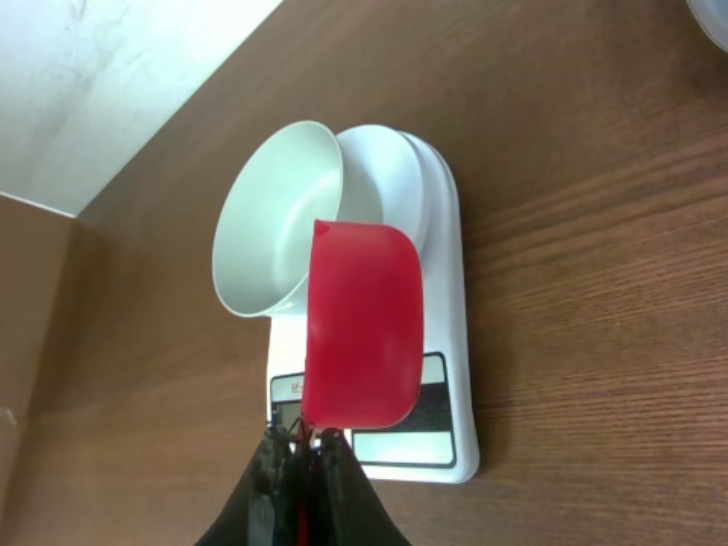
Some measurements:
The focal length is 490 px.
I want to know how far the surface at (x=134, y=278) is from the camera. Report lengths in mm. Digits only.
646
Do you think the surface at (x=692, y=246) or the surface at (x=193, y=520) is closer to the camera?
surface at (x=692, y=246)
Which one is farther, camera-wise: the surface at (x=602, y=58) or the surface at (x=261, y=208)?
surface at (x=261, y=208)
